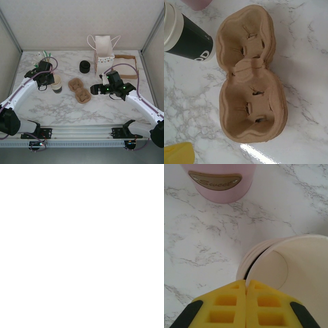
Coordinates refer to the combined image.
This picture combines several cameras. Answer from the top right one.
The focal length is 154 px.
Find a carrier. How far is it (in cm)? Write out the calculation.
Location: (249, 74)
Edges: (245, 7), (255, 142)
Size in pixels = √((255 − 245)² + (142 − 7)²) = 135 px
Real size ≈ 21.2 cm
Distance = focal length × real size ÷ size in pixels = 154 × 21.2 ÷ 135 = 24.2 cm
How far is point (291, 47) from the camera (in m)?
0.268
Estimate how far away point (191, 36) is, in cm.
30.1
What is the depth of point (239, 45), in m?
0.291
